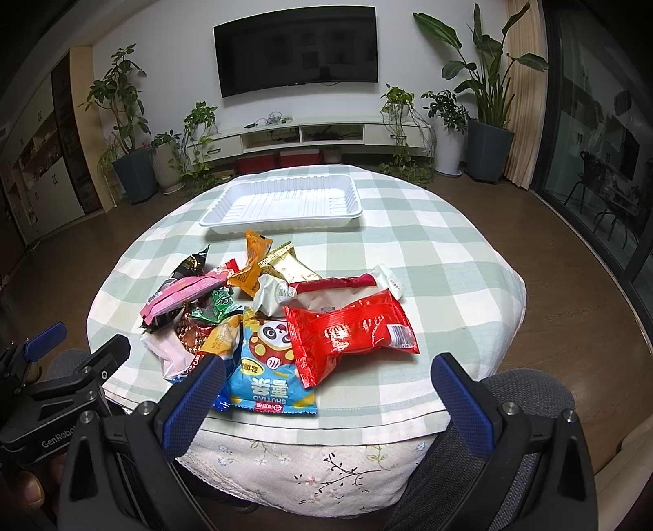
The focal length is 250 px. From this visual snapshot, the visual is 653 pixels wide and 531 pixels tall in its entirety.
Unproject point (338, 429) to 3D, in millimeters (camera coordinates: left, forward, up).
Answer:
(-9, 178, -118)

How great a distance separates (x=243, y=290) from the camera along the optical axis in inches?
12.09

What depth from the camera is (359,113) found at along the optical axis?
5.971 feet

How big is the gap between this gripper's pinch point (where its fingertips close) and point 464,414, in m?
0.076

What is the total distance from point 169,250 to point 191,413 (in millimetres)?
398

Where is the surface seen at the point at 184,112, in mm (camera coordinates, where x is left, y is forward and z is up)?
(1299, 1610, 1549)

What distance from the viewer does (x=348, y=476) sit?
150 millimetres

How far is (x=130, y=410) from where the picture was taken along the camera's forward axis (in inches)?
6.96

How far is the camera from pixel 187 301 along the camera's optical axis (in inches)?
9.91

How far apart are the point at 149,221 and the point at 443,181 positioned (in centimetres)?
238.7

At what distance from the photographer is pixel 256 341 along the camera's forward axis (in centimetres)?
20.9

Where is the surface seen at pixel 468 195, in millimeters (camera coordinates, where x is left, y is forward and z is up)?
(-1091, 1639, 677)

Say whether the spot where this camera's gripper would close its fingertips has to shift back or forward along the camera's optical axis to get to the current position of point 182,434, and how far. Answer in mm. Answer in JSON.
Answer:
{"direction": "back", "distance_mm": 67}

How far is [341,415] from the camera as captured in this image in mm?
188

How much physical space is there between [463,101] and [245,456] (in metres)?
2.650

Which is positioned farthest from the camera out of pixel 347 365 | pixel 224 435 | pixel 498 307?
pixel 498 307

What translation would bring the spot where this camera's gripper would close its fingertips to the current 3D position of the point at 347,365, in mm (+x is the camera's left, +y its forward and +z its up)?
(-18, 95, -40)

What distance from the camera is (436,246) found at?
1.145ft

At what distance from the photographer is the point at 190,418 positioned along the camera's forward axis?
0.227 ft

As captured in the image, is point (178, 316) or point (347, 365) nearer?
point (347, 365)

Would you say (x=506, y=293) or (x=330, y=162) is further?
(x=330, y=162)

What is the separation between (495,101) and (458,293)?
2177mm

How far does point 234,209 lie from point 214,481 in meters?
0.466

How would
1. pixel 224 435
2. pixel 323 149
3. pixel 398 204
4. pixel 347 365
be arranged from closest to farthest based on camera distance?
pixel 224 435, pixel 347 365, pixel 398 204, pixel 323 149

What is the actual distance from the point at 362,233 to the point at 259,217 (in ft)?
0.636

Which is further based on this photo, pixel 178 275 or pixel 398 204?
pixel 398 204

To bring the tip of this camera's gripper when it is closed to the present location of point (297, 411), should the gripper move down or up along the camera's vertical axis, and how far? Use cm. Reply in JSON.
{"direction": "down", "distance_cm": 6.6}
